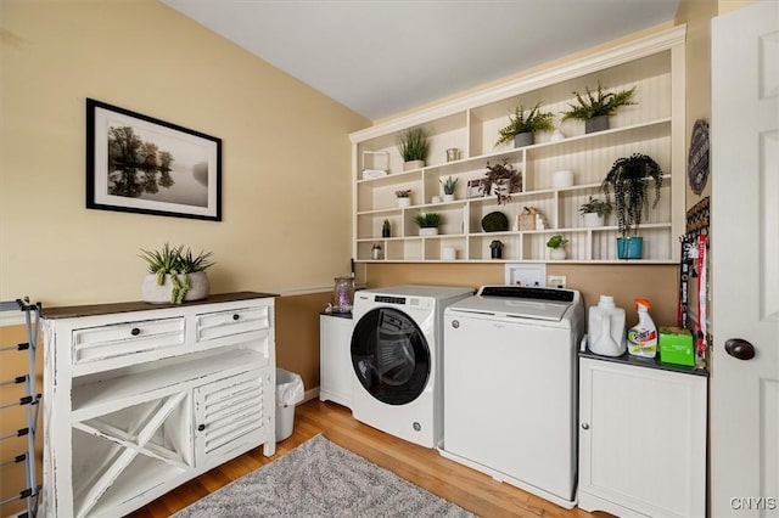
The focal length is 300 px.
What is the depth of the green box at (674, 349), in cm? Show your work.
Edge pixels: (676, 327), (676, 365)
True size: about 16.2 cm
Size in pixels = 365 - 327 = 38 px
Distance from the camera = focal length * true size / size in pixels = 300 * 16.2 / 38 = 127.9 cm
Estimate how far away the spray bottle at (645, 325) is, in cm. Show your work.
Edge pixels: (642, 299), (642, 357)
True size: about 26.8 cm
Size in pixels = 357 - 299 = 58 px
Distance from the camera = focal length * true size / size in pixels = 300 * 26.8 / 58 = 138.6 cm
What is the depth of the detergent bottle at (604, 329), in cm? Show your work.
Edge pixels: (605, 295), (607, 357)
True size: about 29.3 cm
Size in pixels = sqrt((607 - 605)^2 + (357 - 295)^2) = 62 px
Distance from the camera = focal length * true size / size in pixels = 300 * 29.3 / 62 = 141.8 cm
